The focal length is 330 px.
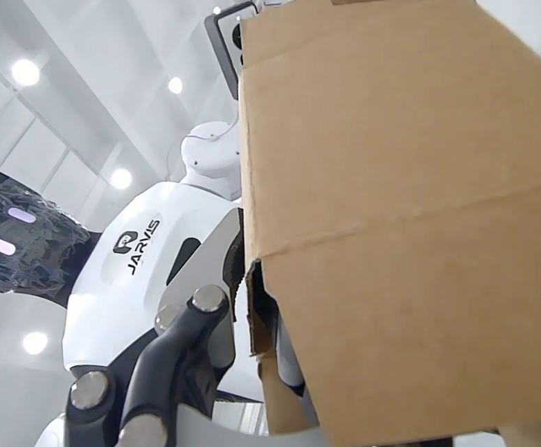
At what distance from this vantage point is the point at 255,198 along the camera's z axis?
8.0cm

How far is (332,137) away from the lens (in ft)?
0.274

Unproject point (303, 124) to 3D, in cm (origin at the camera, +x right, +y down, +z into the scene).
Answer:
(0.8, -2.6, 8.8)

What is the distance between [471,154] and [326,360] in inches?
2.10

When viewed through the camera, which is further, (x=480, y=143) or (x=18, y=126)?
(x=18, y=126)

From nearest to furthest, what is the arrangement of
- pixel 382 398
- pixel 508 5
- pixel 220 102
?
pixel 382 398
pixel 508 5
pixel 220 102

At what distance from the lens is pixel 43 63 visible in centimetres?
364.2

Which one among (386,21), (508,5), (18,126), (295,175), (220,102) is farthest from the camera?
(220,102)

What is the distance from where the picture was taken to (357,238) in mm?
68

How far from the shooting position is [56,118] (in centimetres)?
386.9

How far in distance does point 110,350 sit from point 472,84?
0.398m

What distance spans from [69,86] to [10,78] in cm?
60.9

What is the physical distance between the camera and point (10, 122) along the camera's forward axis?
11.439 ft

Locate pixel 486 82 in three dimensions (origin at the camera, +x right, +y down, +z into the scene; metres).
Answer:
(0.054, -0.035, 0.079)

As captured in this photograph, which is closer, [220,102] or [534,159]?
[534,159]

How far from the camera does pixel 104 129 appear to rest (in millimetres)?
4321

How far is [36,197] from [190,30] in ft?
19.939

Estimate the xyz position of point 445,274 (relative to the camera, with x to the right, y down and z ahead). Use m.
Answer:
(0.032, 0.010, 0.060)

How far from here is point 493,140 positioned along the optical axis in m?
0.070

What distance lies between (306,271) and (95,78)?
4927 millimetres

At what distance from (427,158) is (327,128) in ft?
0.085

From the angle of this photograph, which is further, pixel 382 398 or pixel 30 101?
pixel 30 101

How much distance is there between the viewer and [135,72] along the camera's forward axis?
4.602 meters
